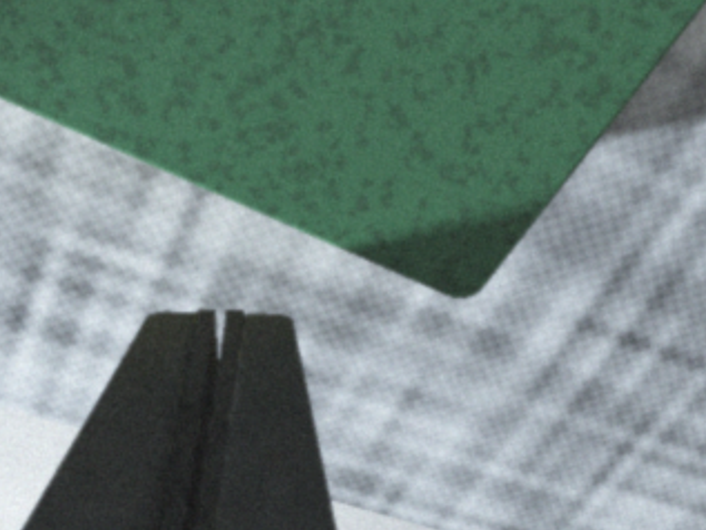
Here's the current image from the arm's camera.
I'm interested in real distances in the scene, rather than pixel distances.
The spot at pixel (x=684, y=181) and the spot at pixel (x=580, y=448) are six centimetres apart.
Judging by eye, the spot at pixel (x=684, y=181) is fourteen centimetres from the camera.
Relative to the camera, the spot at pixel (x=662, y=174) sits at a depth of thirteen centimetres.
The distance from the camera to the spot at pixel (x=348, y=479) is seventeen centimetres.
Along the camera's viewing axis, the spot at pixel (x=580, y=448) is seventeen centimetres out.
Measured point to point, the spot at pixel (x=662, y=174) and the spot at pixel (x=348, y=479) are eight centimetres apart.
